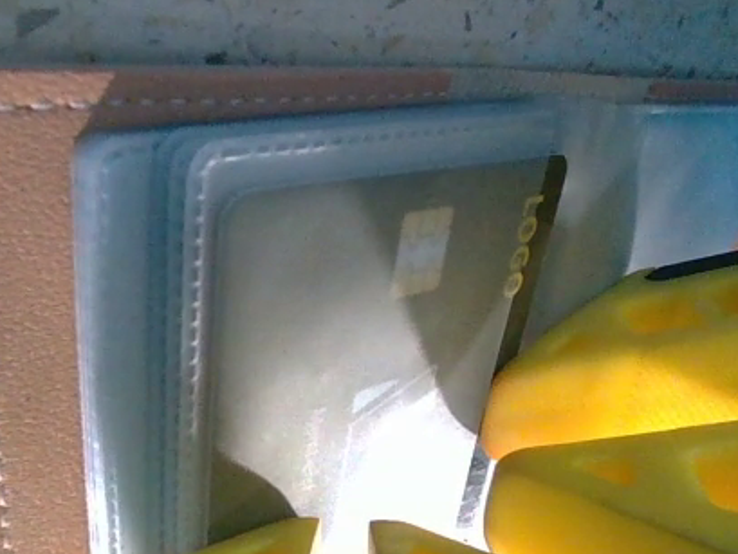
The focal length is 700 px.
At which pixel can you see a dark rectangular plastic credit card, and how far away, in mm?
(379, 273), 80 mm

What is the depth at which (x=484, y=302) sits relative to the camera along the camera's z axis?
0.096 metres

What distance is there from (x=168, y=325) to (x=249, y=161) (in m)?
0.017

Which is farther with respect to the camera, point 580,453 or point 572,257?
point 572,257

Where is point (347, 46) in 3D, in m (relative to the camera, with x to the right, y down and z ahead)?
(-0.002, -0.026, 0.080)

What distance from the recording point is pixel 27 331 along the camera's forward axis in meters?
0.063

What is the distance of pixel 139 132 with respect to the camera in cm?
6.0

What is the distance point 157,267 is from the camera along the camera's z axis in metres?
0.063

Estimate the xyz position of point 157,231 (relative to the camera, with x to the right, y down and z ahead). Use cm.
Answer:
(-1.9, -0.4, 6.2)

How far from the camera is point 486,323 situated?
0.099 m

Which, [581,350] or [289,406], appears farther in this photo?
[581,350]

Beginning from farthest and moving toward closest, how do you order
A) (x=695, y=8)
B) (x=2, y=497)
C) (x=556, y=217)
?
(x=695, y=8) > (x=556, y=217) > (x=2, y=497)

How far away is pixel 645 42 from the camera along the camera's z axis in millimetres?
117

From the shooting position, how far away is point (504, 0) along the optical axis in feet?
0.304

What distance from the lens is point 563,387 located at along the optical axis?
105 millimetres

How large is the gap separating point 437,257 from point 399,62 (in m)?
0.024

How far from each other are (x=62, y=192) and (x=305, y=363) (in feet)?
0.104
